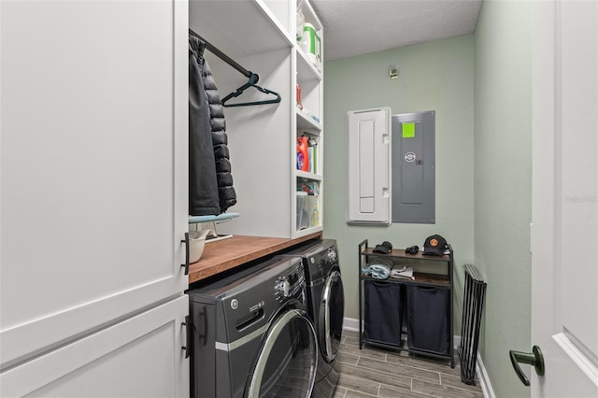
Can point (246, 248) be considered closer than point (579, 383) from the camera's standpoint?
No

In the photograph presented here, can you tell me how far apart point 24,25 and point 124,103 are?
0.22 m

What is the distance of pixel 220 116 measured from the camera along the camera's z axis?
1192 mm

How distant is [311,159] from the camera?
2213 millimetres

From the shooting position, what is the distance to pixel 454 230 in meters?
2.55

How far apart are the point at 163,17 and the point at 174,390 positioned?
1134 mm

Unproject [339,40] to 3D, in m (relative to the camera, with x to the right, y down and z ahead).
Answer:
(0.37, -1.44, 2.58)

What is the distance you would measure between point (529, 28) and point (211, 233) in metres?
1.74

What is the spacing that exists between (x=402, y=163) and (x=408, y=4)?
4.16 feet

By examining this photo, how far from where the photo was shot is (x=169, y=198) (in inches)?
34.7

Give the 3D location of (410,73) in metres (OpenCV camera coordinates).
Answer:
(1.05, -1.18, 2.67)

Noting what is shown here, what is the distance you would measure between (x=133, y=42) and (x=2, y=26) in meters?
0.29

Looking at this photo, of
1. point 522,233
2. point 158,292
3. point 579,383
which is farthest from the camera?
point 522,233

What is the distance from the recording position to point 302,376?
55.4 inches

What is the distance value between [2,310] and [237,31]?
1583 mm

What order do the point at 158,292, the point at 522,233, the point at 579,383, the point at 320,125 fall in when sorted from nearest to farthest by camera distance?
the point at 579,383, the point at 158,292, the point at 522,233, the point at 320,125

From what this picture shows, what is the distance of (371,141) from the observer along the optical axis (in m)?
2.77

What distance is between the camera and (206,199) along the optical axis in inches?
41.2

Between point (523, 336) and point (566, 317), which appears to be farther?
point (523, 336)

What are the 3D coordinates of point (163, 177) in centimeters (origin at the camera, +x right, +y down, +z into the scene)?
(-41, -6, 86)

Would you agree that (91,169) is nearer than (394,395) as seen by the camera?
Yes

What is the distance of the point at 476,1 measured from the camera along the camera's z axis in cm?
205

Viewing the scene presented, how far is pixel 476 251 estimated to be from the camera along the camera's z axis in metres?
2.35
